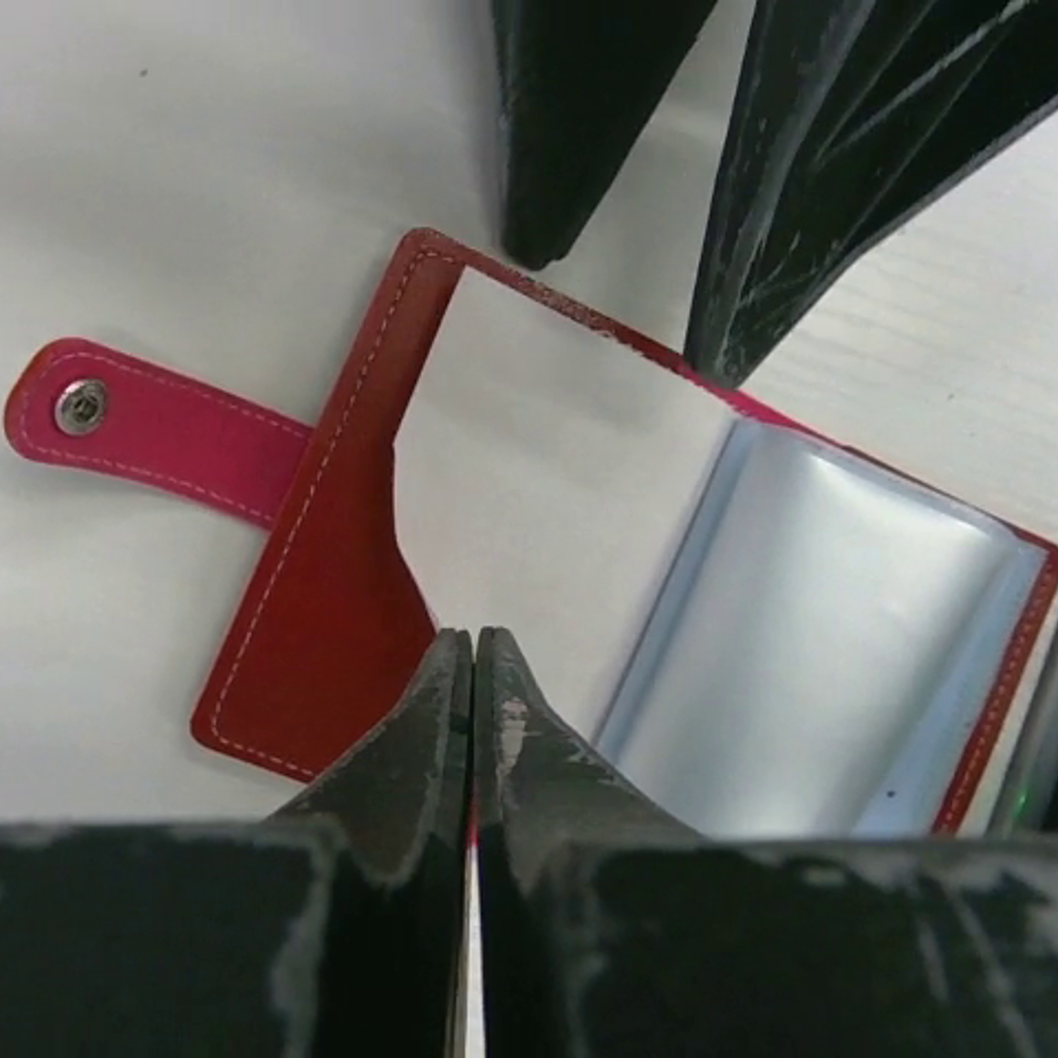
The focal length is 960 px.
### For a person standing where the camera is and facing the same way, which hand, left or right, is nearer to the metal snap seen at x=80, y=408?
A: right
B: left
B

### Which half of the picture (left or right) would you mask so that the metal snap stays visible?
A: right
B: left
A

